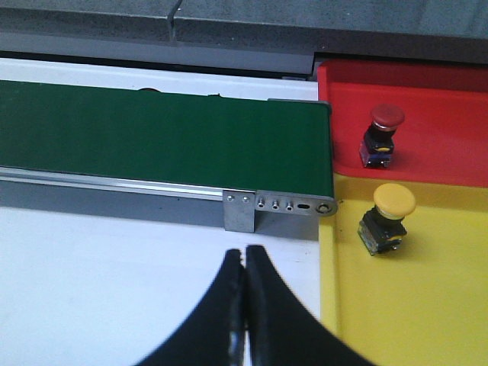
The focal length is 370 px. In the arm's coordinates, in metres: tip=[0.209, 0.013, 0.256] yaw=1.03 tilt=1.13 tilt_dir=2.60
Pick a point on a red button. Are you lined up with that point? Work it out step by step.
Red button: pixel (383, 132)
Spot straight below the gripper: below the image
Error right in the image ≈ 0.158 m
Error up in the image ≈ 0.284 m
Image right, in the arm's axes = (cos(yaw), sin(yaw)) = (cos(1.03), sin(1.03)) = (0.515, 0.857)
Image up, in the arm's axes = (-sin(yaw), cos(yaw)) = (-0.857, 0.515)
Move = error right * image right + error up * image up = 0.158 * (0.515, 0.857) + 0.284 * (-0.857, 0.515) = (-0.162, 0.282) m
New position = tip + move = (0.209, 0.013) + (-0.162, 0.282) = (0.047, 0.295) m
Length of the move = sqrt((-0.162)^2 + 0.282^2) = 0.325 m
Lined up (within 0.02 m)? 0.325 >= 0.02, so no
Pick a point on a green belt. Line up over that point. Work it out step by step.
Green belt: pixel (168, 137)
Spot straight below the gripper: below the image
Error right in the image ≈ -0.089 m
Error up in the image ≈ 0.266 m
Image right, in the arm's axes = (cos(yaw), sin(yaw)) = (cos(1.03), sin(1.03)) = (0.515, 0.857)
Image up, in the arm's axes = (-sin(yaw), cos(yaw)) = (-0.857, 0.515)
Move = error right * image right + error up * image up = -0.089 * (0.515, 0.857) + 0.266 * (-0.857, 0.515) = (-0.274, 0.061) m
New position = tip + move = (0.209, 0.013) + (-0.274, 0.061) = (-0.065, 0.074) m
Length of the move = sqrt((-0.274)^2 + 0.061^2) = 0.281 m
Already lined up (within 0.02 m)? 0.281 >= 0.02, so no
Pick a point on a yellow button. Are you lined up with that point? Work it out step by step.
Yellow button: pixel (392, 215)
Spot straight below the gripper: below the image
Error right in the image ≈ 0.129 m
Error up in the image ≈ 0.156 m
Image right, in the arm's axes = (cos(yaw), sin(yaw)) = (cos(1.03), sin(1.03)) = (0.515, 0.857)
Image up, in the arm's axes = (-sin(yaw), cos(yaw)) = (-0.857, 0.515)
Move = error right * image right + error up * image up = 0.129 * (0.515, 0.857) + 0.156 * (-0.857, 0.515) = (-0.067, 0.191) m
New position = tip + move = (0.209, 0.013) + (-0.067, 0.191) = (0.142, 0.204) m
Length of the move = sqrt((-0.067)^2 + 0.191^2) = 0.202 m
Lined up (within 0.02 m)? 0.202 >= 0.02, so no
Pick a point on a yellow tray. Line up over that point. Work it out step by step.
Yellow tray: pixel (415, 313)
Spot straight below the gripper: below the image
Error right in the image ≈ 0.151 m
Error up in the image ≈ 0.096 m
Image right, in the arm's axes = (cos(yaw), sin(yaw)) = (cos(1.03), sin(1.03)) = (0.515, 0.857)
Image up, in the arm's axes = (-sin(yaw), cos(yaw)) = (-0.857, 0.515)
Move = error right * image right + error up * image up = 0.151 * (0.515, 0.857) + 0.096 * (-0.857, 0.515) = (-0.005, 0.179) m
New position = tip + move = (0.209, 0.013) + (-0.005, 0.179) = (0.204, 0.192) m
Length of the move = sqrt((-0.005)^2 + 0.179^2) = 0.179 m
Already lined up (within 0.02 m)? 0.179 >= 0.02, so no
